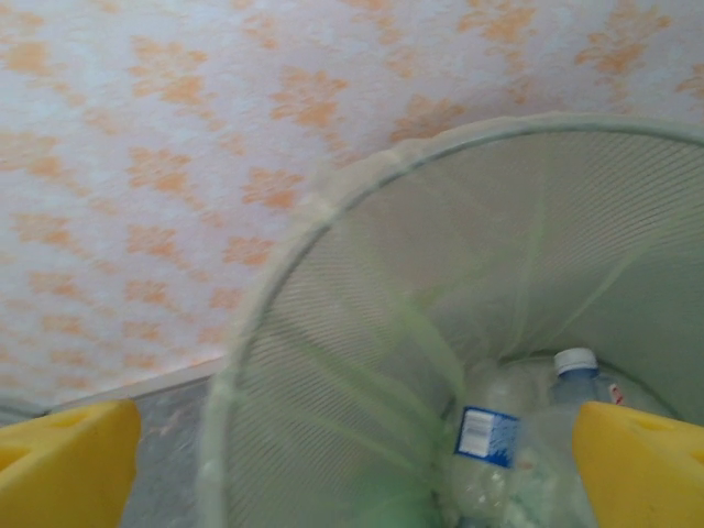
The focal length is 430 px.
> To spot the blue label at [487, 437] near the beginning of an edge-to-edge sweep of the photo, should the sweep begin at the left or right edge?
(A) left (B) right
B
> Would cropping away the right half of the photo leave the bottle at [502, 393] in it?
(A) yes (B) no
B
